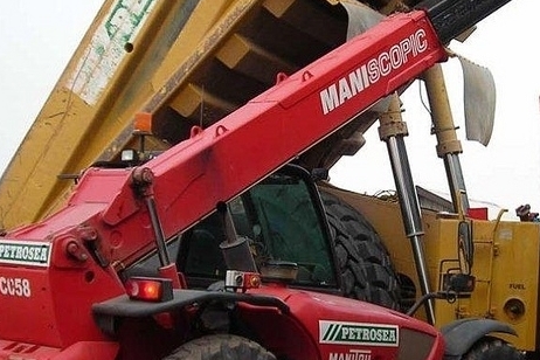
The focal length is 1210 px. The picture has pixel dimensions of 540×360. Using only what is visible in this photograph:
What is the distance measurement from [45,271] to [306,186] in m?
2.11

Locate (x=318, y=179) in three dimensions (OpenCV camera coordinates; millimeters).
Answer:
(319, -4, 7979)

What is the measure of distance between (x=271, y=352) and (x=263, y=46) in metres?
2.88

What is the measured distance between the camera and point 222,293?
254 inches

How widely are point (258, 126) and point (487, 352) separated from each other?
87.6 inches

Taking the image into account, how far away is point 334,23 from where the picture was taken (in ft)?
29.8

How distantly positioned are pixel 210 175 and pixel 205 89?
7.30 feet

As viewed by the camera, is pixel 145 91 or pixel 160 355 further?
pixel 145 91

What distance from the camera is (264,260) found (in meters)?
7.44

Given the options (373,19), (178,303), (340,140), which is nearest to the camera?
(178,303)

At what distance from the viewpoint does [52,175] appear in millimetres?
9466

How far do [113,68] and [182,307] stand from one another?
341 cm

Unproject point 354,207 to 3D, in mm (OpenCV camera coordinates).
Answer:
(690, 224, 9874)

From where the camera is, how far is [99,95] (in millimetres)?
9366

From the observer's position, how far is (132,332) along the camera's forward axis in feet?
21.7

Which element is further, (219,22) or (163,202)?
(219,22)

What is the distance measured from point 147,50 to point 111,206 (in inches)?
118

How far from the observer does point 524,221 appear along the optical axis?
382 inches

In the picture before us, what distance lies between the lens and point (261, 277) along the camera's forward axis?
7258 mm

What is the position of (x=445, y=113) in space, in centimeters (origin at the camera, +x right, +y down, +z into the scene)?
(151, -57, 1035)

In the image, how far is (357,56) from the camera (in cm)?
775

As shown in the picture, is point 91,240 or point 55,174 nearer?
point 91,240

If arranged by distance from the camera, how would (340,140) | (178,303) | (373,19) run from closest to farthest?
1. (178,303)
2. (373,19)
3. (340,140)
